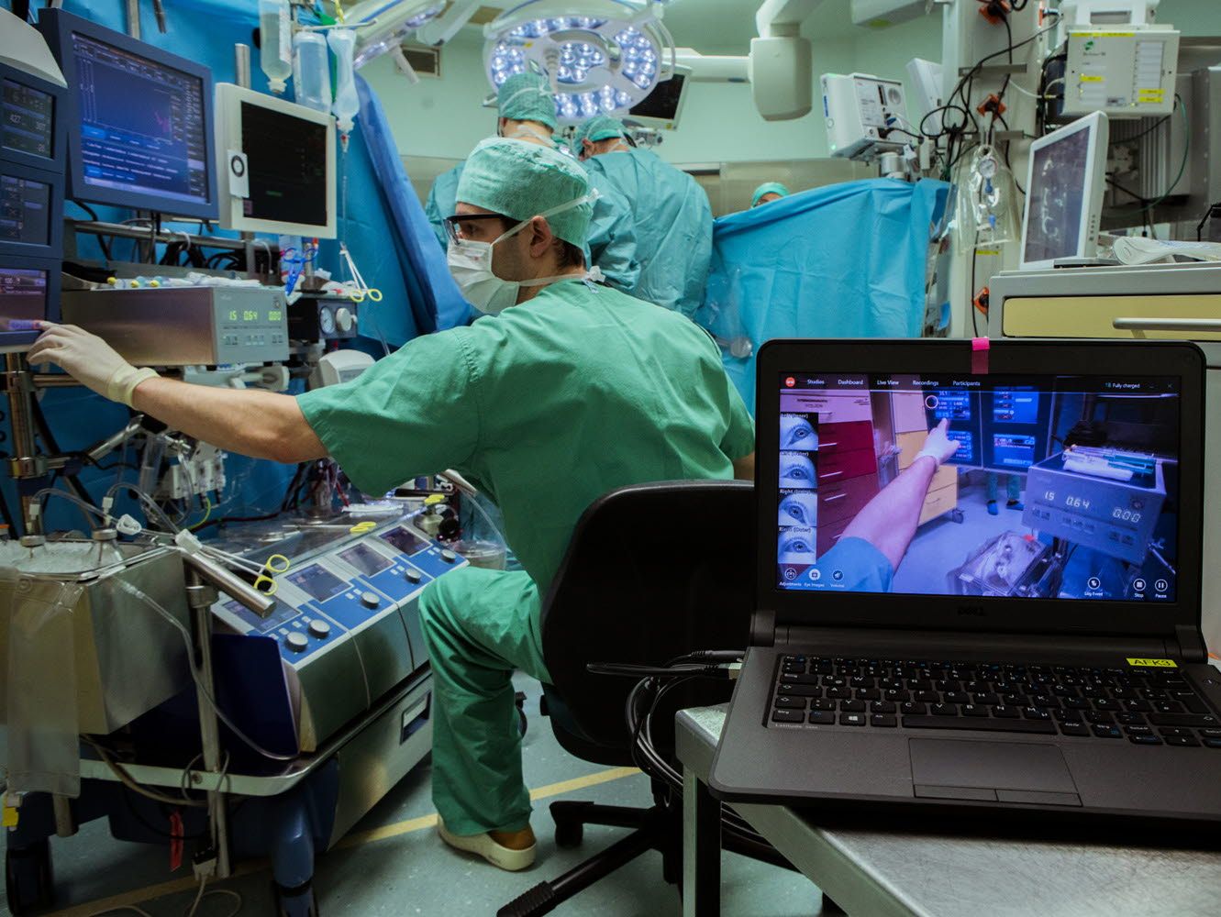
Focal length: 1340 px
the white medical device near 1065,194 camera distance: 2.4 m
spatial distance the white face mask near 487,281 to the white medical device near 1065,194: 1.1 m
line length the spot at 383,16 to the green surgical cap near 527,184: 0.9 m
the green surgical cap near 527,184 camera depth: 1.9 m
